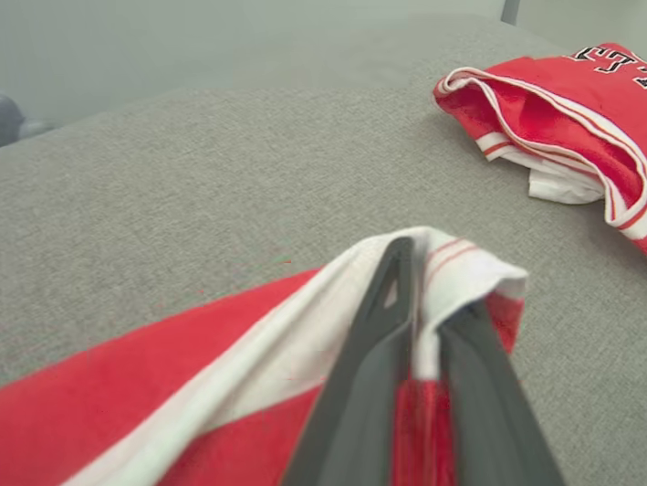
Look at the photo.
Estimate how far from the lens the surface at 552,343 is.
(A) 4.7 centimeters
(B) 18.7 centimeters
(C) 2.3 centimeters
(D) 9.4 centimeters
B
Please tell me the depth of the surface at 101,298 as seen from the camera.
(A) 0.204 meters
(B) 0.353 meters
A
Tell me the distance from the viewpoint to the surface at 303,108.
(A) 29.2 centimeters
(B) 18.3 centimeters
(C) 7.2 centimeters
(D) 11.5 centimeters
A
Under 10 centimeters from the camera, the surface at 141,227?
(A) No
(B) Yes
A
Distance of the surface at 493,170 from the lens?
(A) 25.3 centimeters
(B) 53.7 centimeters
A
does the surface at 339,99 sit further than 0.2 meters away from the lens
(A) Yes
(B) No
A
